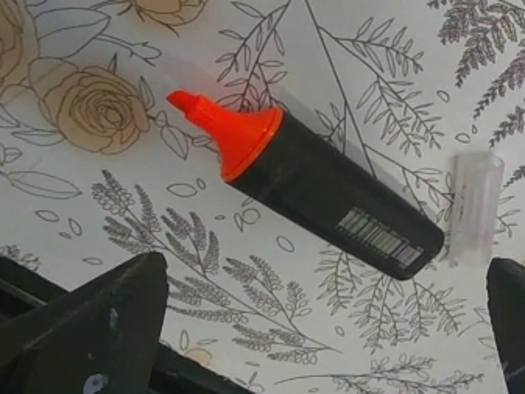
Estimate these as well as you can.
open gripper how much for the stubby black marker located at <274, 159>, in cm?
approximately 2.5 cm

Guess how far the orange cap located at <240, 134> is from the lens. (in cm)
approximately 16.9 cm

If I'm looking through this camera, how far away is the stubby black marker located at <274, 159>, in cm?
approximately 17.1 cm

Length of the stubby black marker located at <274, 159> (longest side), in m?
approximately 0.096 m

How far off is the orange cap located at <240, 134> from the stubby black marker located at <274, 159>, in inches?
approximately 0.5 in

